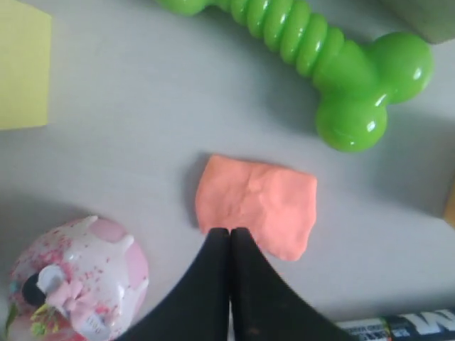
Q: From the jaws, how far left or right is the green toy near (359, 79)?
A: That's 0.057m right.
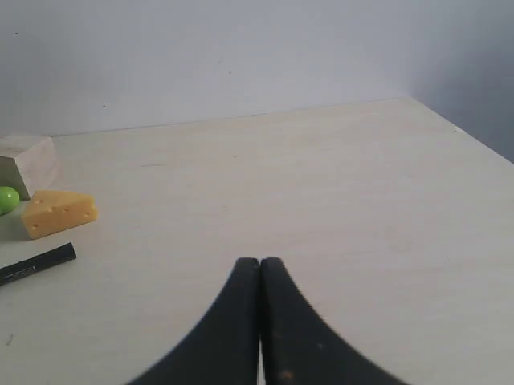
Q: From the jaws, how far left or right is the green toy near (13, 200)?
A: That's 0.281m left.
